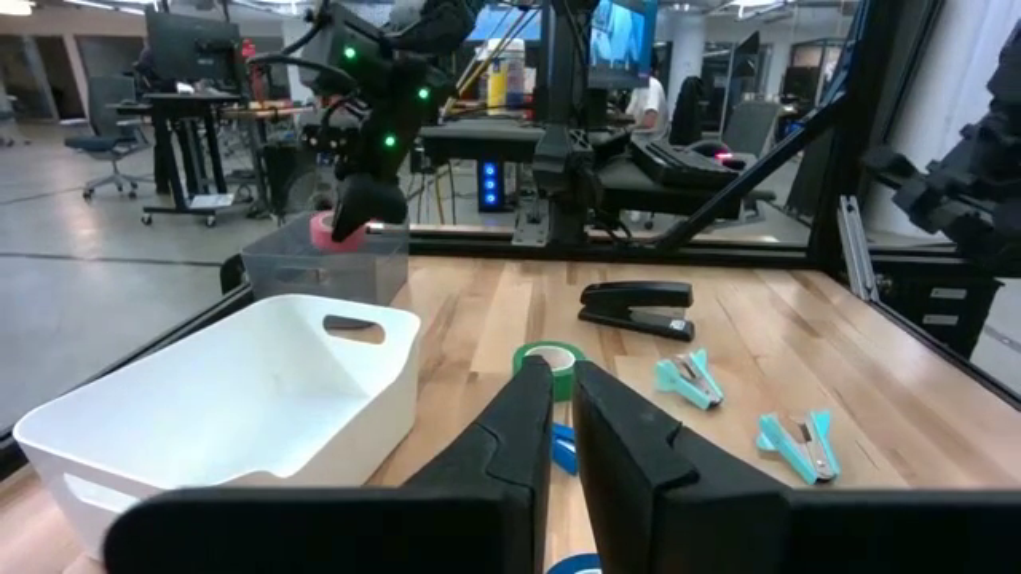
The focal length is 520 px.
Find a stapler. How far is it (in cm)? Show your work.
Pixel: (611, 300)
Edges: (636, 330), (639, 281)
Size in the image = √((639 − 636)² + (330 − 281)²) = 49 px
True size ≈ 5.3 cm
Distance = focal length × true size / size in the image = 520 × 5.3 / 49 = 56.2 cm
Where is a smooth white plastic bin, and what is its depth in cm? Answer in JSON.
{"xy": [267, 404], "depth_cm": 38.7}
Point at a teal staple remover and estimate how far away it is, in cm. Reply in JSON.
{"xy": [806, 452], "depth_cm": 37.0}
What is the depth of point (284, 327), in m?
0.407
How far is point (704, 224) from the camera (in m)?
0.730
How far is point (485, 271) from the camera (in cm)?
68.8
